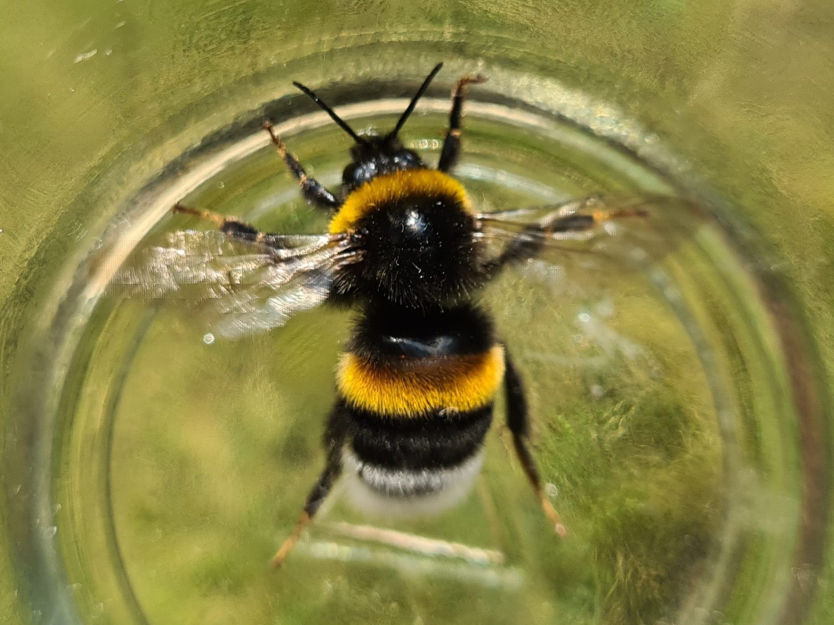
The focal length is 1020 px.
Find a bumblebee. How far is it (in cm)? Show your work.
Pixel: (398, 310)
Endpoints: (294, 84), (561, 535)
Span in pixels = √((561 − 294)² + (535 − 84)²) = 524 px
True span ≈ 2.5 cm
Depth = focal length × true span ÷ span in pixels = 1020 × 2.5 ÷ 524 = 4.9 cm
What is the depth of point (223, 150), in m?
0.070
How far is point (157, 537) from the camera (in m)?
0.067
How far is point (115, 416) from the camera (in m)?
0.069
